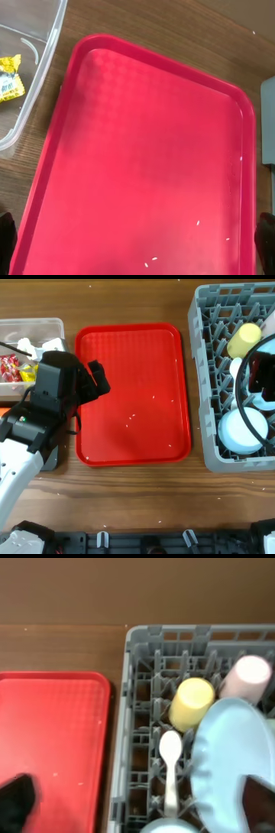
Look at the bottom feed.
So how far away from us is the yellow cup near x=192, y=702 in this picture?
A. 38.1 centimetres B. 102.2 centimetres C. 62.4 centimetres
A. 38.1 centimetres
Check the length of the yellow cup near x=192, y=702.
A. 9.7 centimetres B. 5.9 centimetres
A. 9.7 centimetres
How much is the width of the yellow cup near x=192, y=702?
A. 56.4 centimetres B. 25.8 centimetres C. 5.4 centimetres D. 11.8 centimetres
C. 5.4 centimetres
